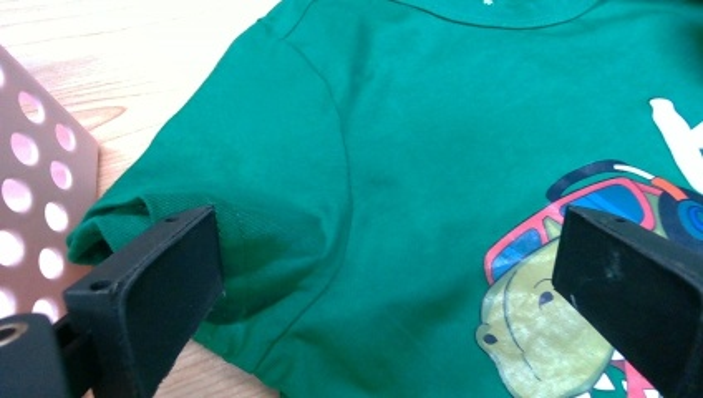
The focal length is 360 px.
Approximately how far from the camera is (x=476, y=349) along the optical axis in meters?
0.119

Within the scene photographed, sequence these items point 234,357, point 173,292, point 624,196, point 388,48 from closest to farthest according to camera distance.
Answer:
point 173,292 → point 234,357 → point 624,196 → point 388,48

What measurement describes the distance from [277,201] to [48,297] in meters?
0.071

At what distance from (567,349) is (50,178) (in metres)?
0.176

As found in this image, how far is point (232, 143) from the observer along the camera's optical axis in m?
0.147

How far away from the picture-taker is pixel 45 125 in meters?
0.113

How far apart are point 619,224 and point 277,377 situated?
0.337 feet

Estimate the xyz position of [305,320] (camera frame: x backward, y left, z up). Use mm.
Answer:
(-117, 15, -40)

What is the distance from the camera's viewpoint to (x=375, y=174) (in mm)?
137

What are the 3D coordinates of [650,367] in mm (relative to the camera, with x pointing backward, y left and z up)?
(-68, -57, -32)

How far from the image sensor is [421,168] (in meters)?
0.142

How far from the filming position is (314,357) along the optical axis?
0.115 meters

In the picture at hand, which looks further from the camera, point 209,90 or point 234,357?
point 209,90

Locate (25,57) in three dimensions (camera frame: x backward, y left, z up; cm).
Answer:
(-16.6, 15.1, 6.6)

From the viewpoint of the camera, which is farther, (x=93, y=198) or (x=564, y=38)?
(x=564, y=38)

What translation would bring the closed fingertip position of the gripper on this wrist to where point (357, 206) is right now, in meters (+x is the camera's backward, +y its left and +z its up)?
(-0.016, 0.008, 0.005)

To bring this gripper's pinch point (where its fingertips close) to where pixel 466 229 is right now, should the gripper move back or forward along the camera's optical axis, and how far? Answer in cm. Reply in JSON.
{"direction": "forward", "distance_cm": 1.9}

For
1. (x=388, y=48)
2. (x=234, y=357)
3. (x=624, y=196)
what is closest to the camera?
(x=234, y=357)

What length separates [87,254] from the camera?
0.342ft

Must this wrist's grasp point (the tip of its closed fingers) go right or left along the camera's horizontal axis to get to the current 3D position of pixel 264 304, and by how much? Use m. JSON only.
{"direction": "left", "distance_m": 0.038}

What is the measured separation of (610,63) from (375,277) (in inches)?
6.18

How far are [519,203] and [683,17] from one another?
148 millimetres

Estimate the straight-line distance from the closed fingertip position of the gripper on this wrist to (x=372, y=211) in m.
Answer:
0.017

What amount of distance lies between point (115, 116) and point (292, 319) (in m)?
0.118

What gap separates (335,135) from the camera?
143 mm

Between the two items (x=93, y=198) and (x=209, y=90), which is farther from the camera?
(x=209, y=90)

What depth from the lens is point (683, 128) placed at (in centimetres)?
15.9
